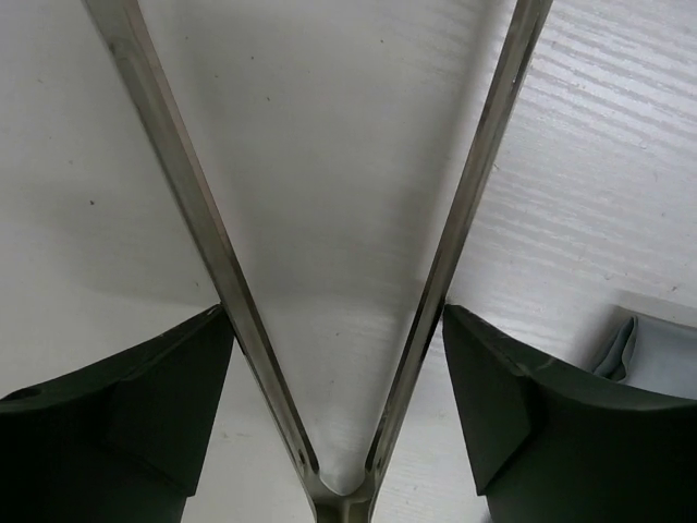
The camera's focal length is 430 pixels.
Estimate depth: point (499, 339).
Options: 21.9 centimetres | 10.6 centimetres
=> 10.6 centimetres
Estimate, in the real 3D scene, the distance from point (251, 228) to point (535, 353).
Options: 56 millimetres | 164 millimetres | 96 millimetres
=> 96 millimetres
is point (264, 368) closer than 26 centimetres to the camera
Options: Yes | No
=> Yes
